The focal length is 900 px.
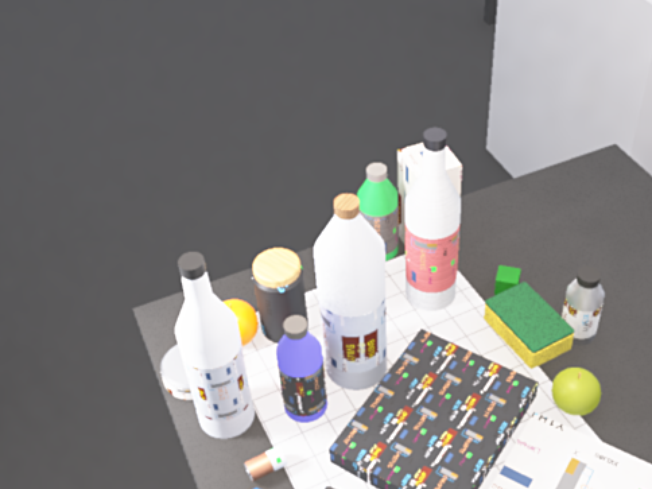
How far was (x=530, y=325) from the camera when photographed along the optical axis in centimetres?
126.5

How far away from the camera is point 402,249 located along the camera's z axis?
1.447 meters

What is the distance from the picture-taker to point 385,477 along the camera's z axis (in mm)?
1115

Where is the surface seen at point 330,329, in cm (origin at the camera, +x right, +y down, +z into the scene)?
(0.6, 11.1, 118.0)

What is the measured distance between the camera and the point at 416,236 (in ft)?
4.111

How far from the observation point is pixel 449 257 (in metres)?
1.280

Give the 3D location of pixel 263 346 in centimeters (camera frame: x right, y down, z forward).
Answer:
(-9.2, 15.0, 131.9)

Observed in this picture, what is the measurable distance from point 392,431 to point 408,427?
0.86 inches

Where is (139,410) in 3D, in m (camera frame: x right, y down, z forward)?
(-0.483, 0.429, 2.324)

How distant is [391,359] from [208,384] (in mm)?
291

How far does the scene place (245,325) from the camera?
1282 mm

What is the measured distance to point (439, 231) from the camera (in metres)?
1.235

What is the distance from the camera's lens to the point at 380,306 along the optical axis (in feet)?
3.803

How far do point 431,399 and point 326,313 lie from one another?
183 mm

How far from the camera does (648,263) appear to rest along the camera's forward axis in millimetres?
1393
